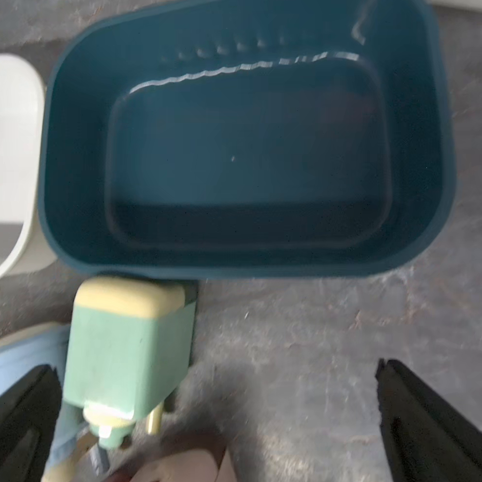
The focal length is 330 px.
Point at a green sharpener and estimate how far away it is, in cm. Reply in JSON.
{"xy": [127, 350], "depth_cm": 17.5}
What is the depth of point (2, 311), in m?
0.295
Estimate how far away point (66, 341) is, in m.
0.206
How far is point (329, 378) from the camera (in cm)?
21.7
